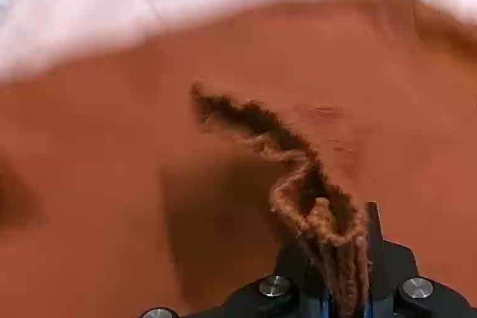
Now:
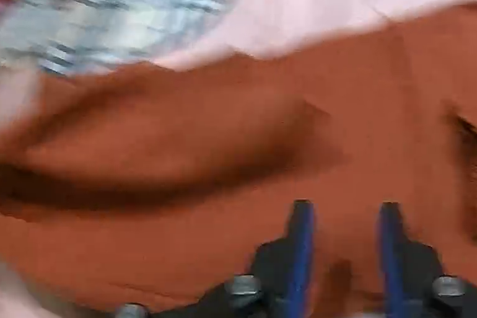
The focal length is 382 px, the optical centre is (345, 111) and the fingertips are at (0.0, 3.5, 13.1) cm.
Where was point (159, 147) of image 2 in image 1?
out of view
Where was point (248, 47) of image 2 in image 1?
out of view
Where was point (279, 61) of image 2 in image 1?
[20, 87]
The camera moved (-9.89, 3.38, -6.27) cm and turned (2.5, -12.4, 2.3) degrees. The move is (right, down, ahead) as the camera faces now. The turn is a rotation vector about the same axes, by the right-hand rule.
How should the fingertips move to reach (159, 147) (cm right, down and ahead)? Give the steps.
Match in image 1: out of view, so can't triangulate
Depth by eye ≈ 16.7 cm
Right of the camera ≈ -8.9 cm
Down from the camera ≈ 1.7 cm
Offset = (right, down, depth) − fingertips = (-8.9, 1.7, 16.7) − (0.0, 3.5, 13.1) = (-8.9, -1.8, 3.6) cm
Between the fingers? no
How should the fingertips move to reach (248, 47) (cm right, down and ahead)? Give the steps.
Match in image 1: out of view, so can't triangulate
Depth by eye ≈ 26.4 cm
Right of the camera ≈ -7.0 cm
Down from the camera ≈ -4.6 cm
Offset = (right, down, depth) − fingertips = (-7.0, -4.6, 26.4) − (0.0, 3.5, 13.1) = (-7.0, -8.1, 13.3) cm
Between the fingers? no
